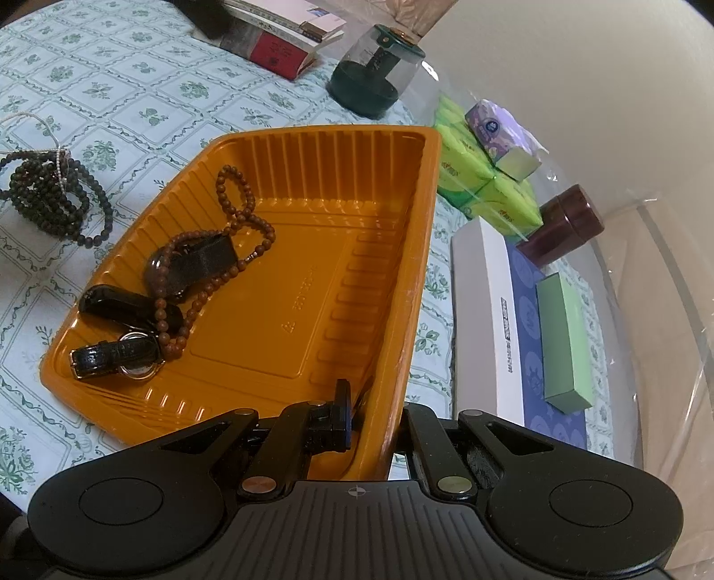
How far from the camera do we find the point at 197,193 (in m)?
0.241

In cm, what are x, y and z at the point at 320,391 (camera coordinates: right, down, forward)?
(-2.0, 4.5, 17.6)

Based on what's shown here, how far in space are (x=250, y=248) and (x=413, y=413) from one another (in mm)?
200

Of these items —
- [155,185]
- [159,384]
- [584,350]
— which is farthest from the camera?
[584,350]

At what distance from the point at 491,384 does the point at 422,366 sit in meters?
0.072

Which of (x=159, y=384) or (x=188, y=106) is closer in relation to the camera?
(x=159, y=384)

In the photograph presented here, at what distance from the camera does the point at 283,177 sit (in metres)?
0.274

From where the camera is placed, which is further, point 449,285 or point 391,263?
point 449,285

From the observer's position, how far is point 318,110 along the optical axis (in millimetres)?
431

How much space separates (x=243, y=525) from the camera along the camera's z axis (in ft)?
0.139

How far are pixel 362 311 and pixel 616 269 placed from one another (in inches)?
57.41

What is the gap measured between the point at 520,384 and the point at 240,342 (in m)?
0.284

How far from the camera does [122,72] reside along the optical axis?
0.878ft

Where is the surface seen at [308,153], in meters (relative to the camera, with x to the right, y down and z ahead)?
(-0.041, -0.131, 0.257)

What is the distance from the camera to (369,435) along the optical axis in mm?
96

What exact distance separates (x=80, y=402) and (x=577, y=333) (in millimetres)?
510

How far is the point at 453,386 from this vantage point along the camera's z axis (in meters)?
0.342

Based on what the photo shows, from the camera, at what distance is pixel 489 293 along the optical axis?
360 millimetres

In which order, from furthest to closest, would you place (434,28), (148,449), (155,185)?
(434,28), (155,185), (148,449)

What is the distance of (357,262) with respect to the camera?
0.758ft

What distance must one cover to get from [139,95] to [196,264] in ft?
0.900

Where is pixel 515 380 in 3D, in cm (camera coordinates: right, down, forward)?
(16.8, 7.6, 32.1)

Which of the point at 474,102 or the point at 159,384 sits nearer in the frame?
the point at 159,384
